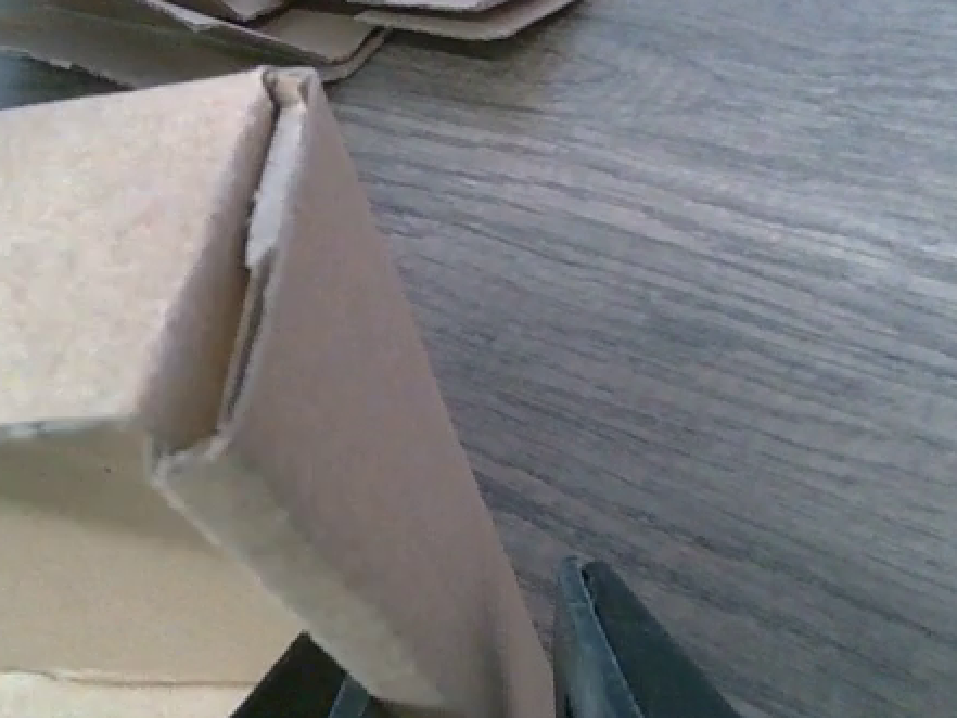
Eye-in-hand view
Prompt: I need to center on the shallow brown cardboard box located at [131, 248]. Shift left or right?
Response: The shallow brown cardboard box located at [131, 248]? left.

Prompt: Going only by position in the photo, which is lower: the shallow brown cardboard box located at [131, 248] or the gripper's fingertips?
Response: The gripper's fingertips are lower in the photo.

